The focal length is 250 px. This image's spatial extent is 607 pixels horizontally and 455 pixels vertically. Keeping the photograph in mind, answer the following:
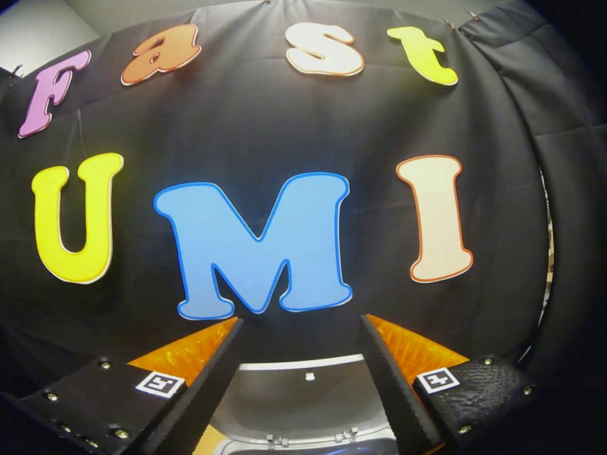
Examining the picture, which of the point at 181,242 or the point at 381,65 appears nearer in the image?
the point at 181,242

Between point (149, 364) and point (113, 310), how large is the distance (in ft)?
1.522

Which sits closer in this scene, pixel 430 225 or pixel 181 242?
pixel 181 242

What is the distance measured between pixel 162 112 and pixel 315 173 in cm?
35.1

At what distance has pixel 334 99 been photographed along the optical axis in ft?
1.451

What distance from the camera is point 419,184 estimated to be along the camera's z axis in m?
0.456

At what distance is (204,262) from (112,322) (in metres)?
0.296

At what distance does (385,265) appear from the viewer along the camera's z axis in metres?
0.445

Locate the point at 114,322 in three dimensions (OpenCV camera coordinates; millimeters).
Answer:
(-406, 241, 375)

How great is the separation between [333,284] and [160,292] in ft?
1.065

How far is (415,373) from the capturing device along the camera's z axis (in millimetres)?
78

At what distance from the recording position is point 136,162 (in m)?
0.383

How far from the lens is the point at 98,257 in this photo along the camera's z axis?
35.1cm

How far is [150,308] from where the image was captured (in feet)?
1.276

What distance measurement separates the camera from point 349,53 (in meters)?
0.450

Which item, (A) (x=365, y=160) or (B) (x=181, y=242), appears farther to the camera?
(A) (x=365, y=160)

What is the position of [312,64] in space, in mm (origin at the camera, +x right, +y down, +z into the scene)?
(21, -413, 437)

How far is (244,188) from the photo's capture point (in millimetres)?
414

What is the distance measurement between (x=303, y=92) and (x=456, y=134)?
385 millimetres

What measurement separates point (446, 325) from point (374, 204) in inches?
14.31

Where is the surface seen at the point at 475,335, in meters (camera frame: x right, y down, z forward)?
(0.436, 0.322, 0.456)
